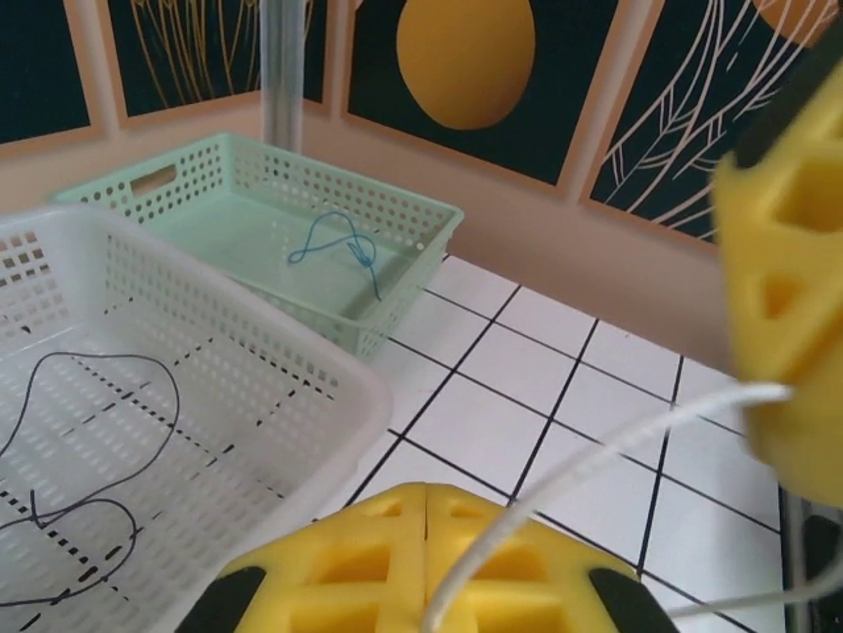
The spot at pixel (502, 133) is 14.7 cm above the work surface.
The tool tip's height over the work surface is 25.5 cm.
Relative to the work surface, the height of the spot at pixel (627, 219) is 10.2 cm.
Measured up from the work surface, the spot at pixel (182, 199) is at 2.6 cm.
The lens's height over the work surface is 33.8 cm.
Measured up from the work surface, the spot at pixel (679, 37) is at 28.8 cm.
